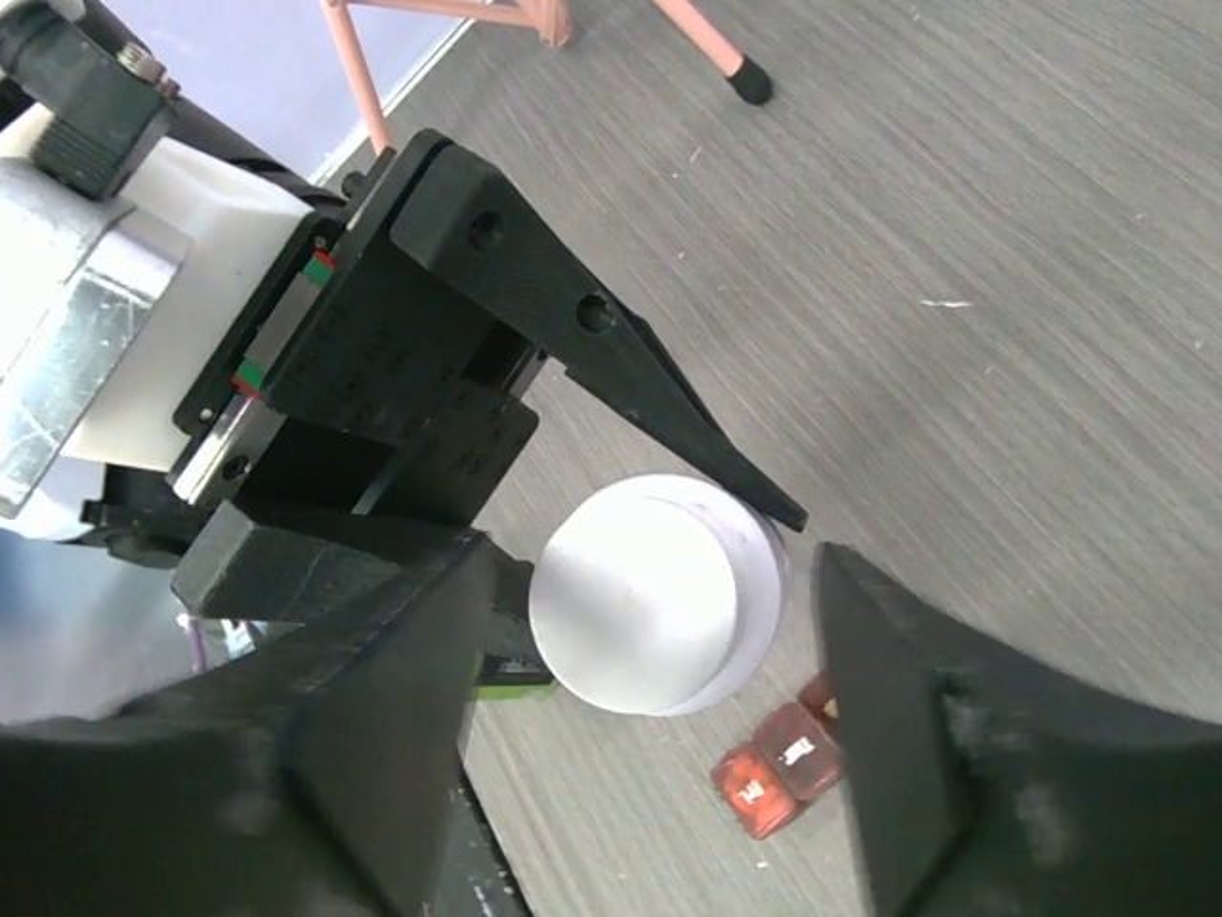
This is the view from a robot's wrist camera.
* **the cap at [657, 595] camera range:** 14.7 centimeters
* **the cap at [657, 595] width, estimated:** 4.5 centimeters
